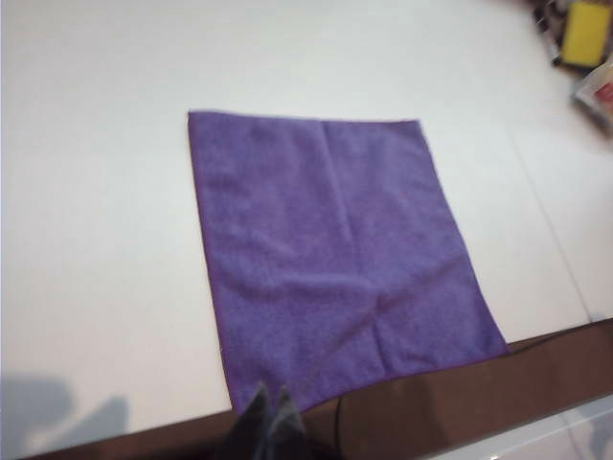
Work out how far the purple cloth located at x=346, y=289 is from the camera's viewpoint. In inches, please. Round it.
I'd estimate 16 in.

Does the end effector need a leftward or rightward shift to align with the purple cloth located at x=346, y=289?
Going by the photo, right.

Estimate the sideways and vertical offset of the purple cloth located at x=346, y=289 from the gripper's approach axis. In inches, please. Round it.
Move 1 in to the right and 6 in down.

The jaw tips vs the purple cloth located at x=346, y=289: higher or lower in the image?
The jaw tips are lower in the image.

